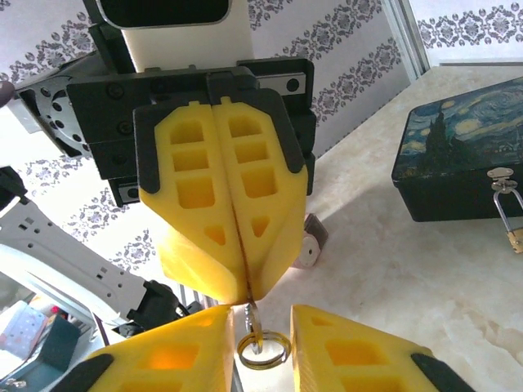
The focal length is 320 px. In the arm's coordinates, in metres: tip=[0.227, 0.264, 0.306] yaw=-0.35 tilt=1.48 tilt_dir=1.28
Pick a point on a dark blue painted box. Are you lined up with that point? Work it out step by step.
Dark blue painted box: pixel (453, 175)
Going straight down, the gripper lands at: (264, 320)
Gap right in the picture: about 0.139 m
Gap up in the picture: about 0.274 m
Picture right, in the arm's axes = (cos(yaw), sin(yaw)) = (cos(-0.35), sin(-0.35)) = (0.939, -0.343)
Picture up, in the arm's axes = (-sin(yaw), cos(yaw)) = (0.343, 0.939)
Move = gap right * picture right + gap up * picture up = 0.139 * (0.939, -0.343) + 0.274 * (0.343, 0.939) = (0.225, 0.210) m
Target = tip + move = (0.227, 0.264) + (0.225, 0.210) = (0.452, 0.474) m
Distance to move = sqrt(0.225^2 + 0.210^2) = 0.308 m
Lined up (within 0.02 m)? 0.308 >= 0.02, so no
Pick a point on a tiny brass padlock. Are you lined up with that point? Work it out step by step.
Tiny brass padlock: pixel (513, 237)
Going straight down, the gripper lands at: (264, 320)
Gap right in the picture: about 0.157 m
Gap up in the picture: about 0.212 m
Picture right, in the arm's axes = (cos(yaw), sin(yaw)) = (cos(-0.35), sin(-0.35)) = (0.939, -0.343)
Picture up, in the arm's axes = (-sin(yaw), cos(yaw)) = (0.343, 0.939)
Move = gap right * picture right + gap up * picture up = 0.157 * (0.939, -0.343) + 0.212 * (0.343, 0.939) = (0.220, 0.145) m
Target = tip + move = (0.227, 0.264) + (0.220, 0.145) = (0.447, 0.409) m
Distance to move = sqrt(0.220^2 + 0.145^2) = 0.263 m
Lined up (within 0.02 m)? 0.263 >= 0.02, so no
